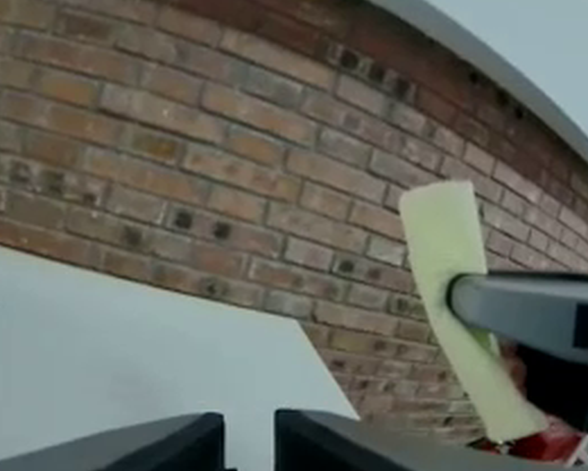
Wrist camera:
Let me check the distance from point (229, 195) to point (503, 279). (in centimeters) Answer: 54.9
Let me check the distance from point (390, 263) to point (530, 413). (in centimeters) Answer: 66.7
Let me check the distance from point (247, 3) to point (125, 229). (in centimeters) Answer: 48.9
Camera distance of point (523, 318) (centimeters)? Answer: 13.9
Who is nearer to the camera, point (229, 195) or point (390, 263)? Answer: point (229, 195)
Point (503, 279) is how far from the camera (centimeters)? Answer: 15.4
Depth order question: does point (530, 413) come after point (247, 3) going away from the camera? Answer: no
For this image, determine the depth of point (125, 229). (in centimeters) Answer: 59.4
